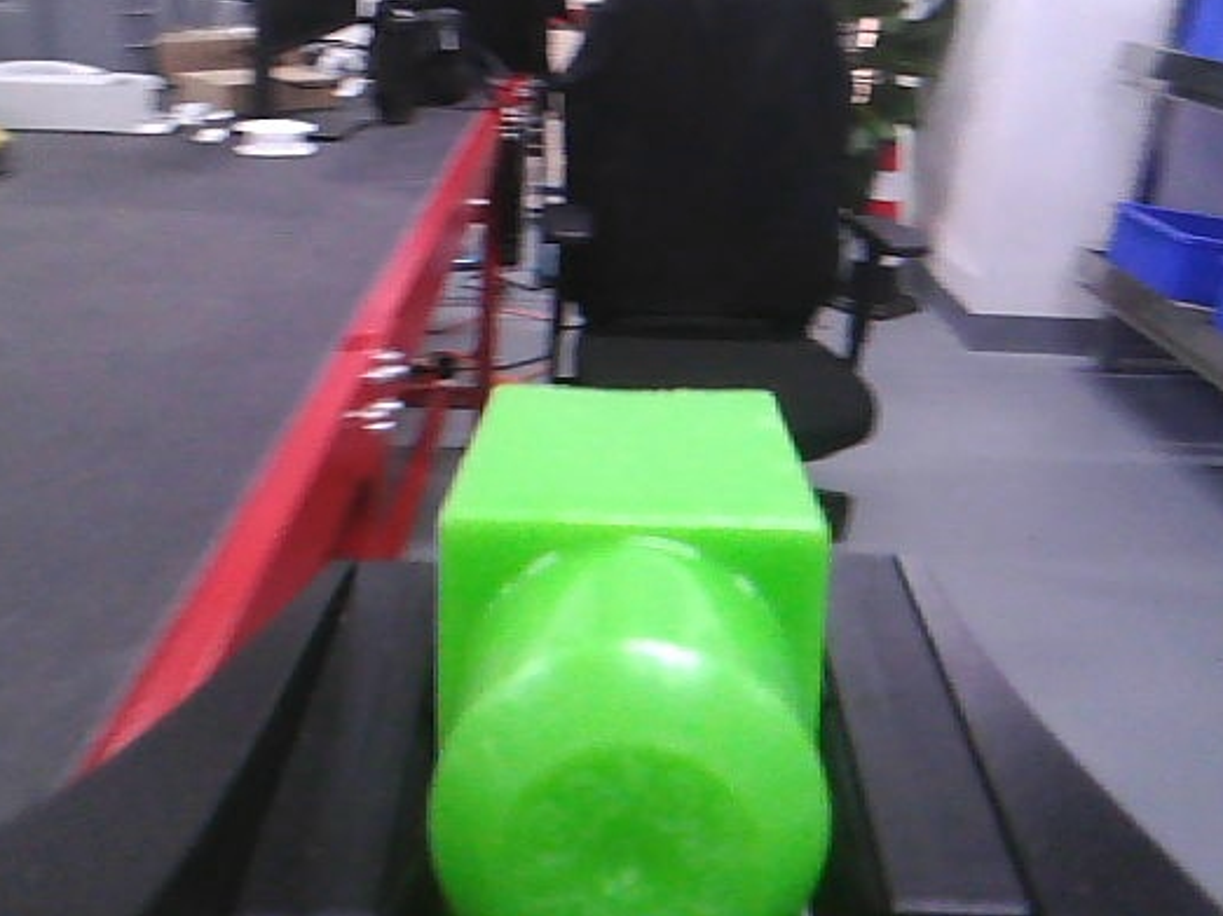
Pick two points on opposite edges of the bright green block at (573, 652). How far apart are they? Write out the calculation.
Physical span ~ 3.0 cm
Endpoints: (438, 651), (820, 654)
Apparent span = sqrt((820 - 438)**2 + (654 - 651)**2) = 382 px
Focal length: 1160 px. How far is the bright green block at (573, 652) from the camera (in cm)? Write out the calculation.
Depth = focal length * physical span / apparent span = 1160 * 3.0 / 382 = 9.1 cm
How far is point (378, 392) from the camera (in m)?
1.022
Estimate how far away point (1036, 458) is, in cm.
256.7
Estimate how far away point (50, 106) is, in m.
1.765
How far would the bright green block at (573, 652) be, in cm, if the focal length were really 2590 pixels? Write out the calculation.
Depth = focal length * physical span / apparent span = 2590 * 3.0 / 382 = 20.3 cm
